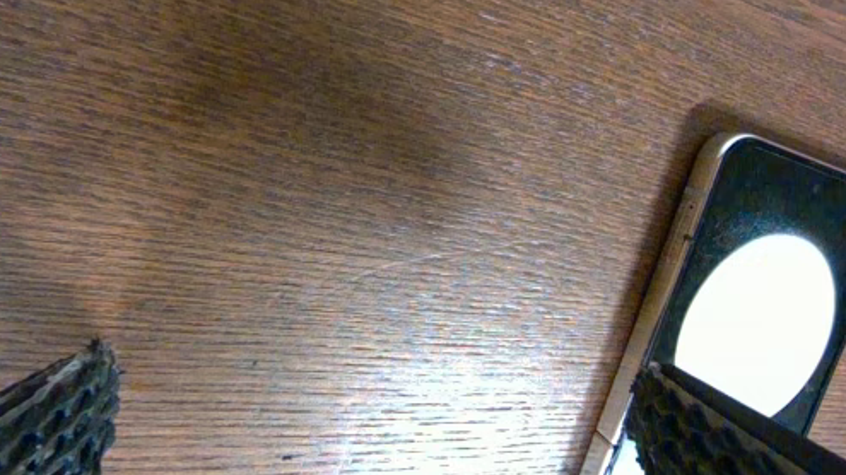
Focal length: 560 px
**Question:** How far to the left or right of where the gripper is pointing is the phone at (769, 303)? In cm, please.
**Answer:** 10.3 to the right

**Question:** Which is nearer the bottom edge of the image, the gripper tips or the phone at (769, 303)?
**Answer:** the gripper tips

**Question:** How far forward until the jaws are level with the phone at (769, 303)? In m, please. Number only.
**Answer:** 0.048

